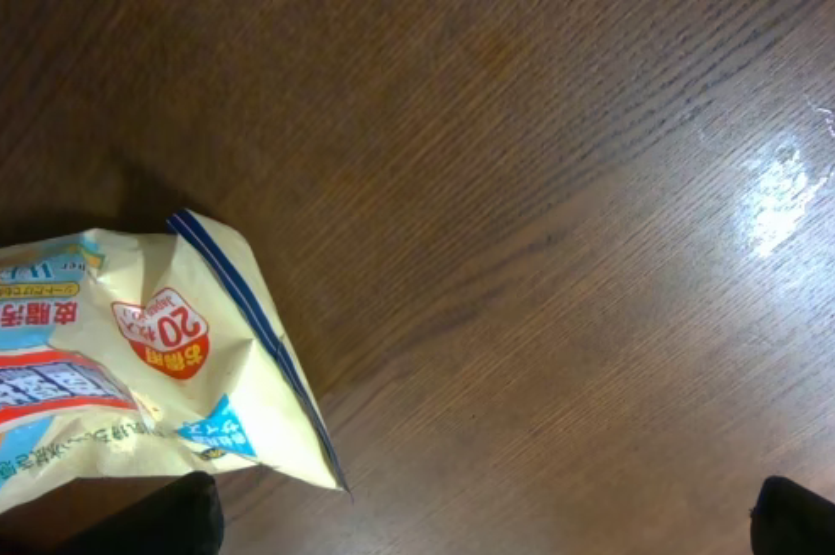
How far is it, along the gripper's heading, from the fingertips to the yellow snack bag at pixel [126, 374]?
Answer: 90 mm
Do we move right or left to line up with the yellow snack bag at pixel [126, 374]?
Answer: left
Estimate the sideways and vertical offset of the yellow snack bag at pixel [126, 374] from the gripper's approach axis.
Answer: 126 mm to the left, 31 mm down
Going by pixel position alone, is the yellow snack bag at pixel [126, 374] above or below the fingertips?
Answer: above
